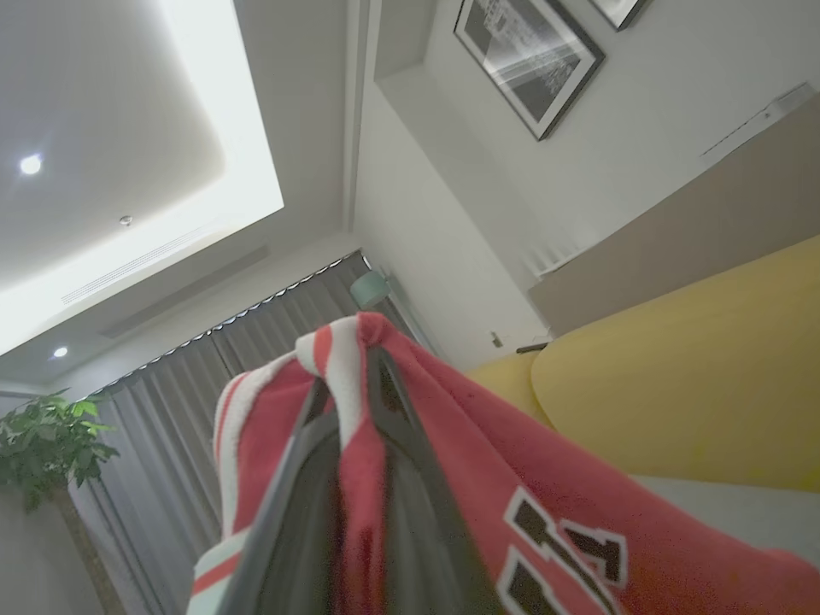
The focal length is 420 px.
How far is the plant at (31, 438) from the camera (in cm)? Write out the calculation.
Physical size ~ 58.4 cm
Opposite edges: (17, 408), (55, 489)
Apparent size = sqrt((55 - 17)**2 + (489 - 408)**2) = 89 px
Distance = focal length * physical size / apparent size = 420 * 58.4 / 89 = 275.6 cm
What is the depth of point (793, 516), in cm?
60.8
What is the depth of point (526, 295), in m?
1.82
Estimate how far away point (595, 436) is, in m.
1.27
